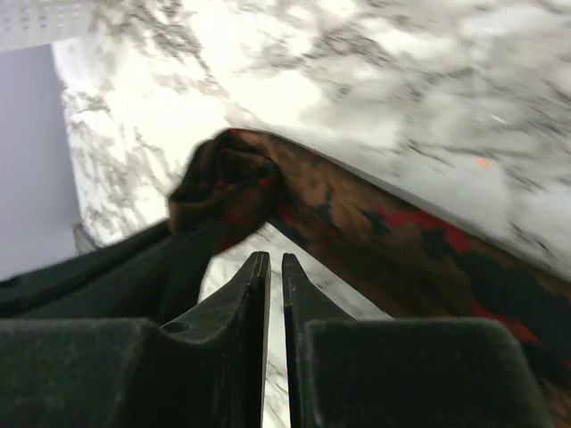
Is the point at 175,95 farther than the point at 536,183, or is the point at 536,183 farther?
the point at 175,95

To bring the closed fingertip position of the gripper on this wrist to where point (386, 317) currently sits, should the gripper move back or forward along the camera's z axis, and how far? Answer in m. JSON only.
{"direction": "forward", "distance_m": 0.022}

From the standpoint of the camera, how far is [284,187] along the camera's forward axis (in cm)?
18.7

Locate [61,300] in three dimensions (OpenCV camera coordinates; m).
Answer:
(-0.072, 0.027, 0.109)

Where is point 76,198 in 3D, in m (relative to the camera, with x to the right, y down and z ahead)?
(-0.365, -0.031, 0.597)

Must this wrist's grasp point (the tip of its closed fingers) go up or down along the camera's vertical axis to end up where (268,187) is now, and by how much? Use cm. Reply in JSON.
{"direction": "up", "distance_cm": 3.4}

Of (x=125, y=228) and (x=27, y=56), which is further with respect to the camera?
(x=27, y=56)

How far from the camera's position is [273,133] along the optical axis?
0.195 m

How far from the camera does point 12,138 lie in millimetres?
501

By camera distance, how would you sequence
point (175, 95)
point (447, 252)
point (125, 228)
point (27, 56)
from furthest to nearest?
point (27, 56) → point (125, 228) → point (175, 95) → point (447, 252)

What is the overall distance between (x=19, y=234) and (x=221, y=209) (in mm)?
567

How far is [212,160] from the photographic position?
182 mm

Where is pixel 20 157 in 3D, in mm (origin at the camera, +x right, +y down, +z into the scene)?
(-401, -89, 518)

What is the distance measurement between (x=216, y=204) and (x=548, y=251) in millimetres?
129

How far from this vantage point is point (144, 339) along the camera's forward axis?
38mm

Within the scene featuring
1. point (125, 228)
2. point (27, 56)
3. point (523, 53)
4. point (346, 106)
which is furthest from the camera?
point (27, 56)

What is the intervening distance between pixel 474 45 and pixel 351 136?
2.32 inches

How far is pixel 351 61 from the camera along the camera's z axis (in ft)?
0.493

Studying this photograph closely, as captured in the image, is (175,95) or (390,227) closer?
(390,227)

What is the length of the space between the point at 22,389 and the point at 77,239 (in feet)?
2.268

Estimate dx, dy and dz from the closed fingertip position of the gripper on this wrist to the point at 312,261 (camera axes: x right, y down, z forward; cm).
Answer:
(2.0, 0.6, 4.9)

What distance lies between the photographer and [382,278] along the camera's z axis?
0.512 ft

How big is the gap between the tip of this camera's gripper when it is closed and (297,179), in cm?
4.9

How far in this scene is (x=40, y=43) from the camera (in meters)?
0.315

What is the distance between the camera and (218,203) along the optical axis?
16.1 cm

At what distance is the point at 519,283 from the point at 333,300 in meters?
0.098

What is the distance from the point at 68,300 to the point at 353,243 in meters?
0.114
